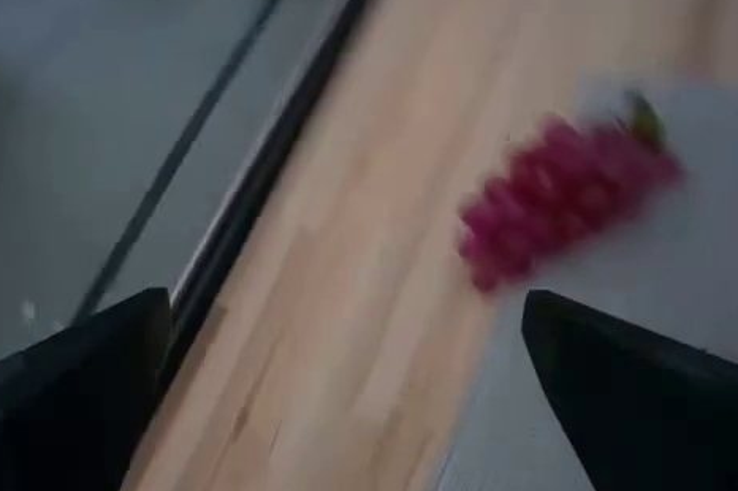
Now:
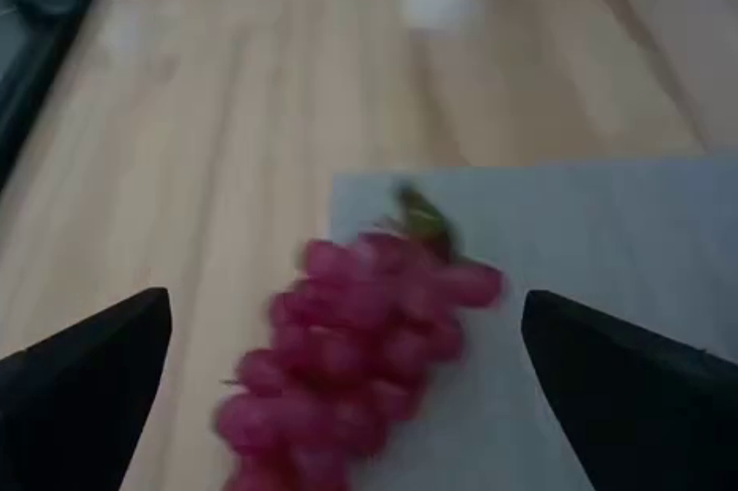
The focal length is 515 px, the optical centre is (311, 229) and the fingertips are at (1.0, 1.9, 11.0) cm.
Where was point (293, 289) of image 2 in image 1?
[531, 148]
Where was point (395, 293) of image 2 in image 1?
[599, 162]
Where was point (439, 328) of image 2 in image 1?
[622, 190]
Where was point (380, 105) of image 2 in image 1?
[648, 16]
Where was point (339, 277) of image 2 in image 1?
[564, 145]
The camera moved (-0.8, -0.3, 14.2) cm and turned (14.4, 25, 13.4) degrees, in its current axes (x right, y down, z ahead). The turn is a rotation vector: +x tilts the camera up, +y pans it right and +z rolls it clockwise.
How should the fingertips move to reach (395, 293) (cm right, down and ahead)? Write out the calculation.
In image 1: (599, 162)
Lens distortion: too large to triangulate
Depth ≈ 18.3 cm
Right of the camera = (x - centre x) · depth / focal length = (395 - 311) · 18.3 / 515 = 3.0 cm
Down from the camera = (y - centre y) · depth / focal length = (293 - 229) · 18.3 / 515 = 2.3 cm
From the fingertips = (right, down, depth) - fingertips = (3.0, 2.3, 18.3) - (1.0, 1.9, 11.0) = (2.0, 0.4, 7.3) cm
Would closing now pinch that exact spot? no
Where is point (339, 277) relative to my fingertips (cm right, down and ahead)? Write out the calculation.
In image 1: (564, 145)
Lens distortion: small, but the shift is too small to rely on once the turn is undone
Depth ≈ 18.6 cm
Right of the camera = (x - centre x) · depth / focal length = (339 - 311) · 18.6 / 515 = 1.0 cm
Down from the camera = (y - centre y) · depth / focal length = (277 - 229) · 18.6 / 515 = 1.7 cm
From the fingertips = (right, down, depth) - fingertips = (1.0, 1.7, 18.6) - (1.0, 1.9, 11.0) = (0.0, -0.2, 7.6) cm
Would closing now pinch that exact spot? no
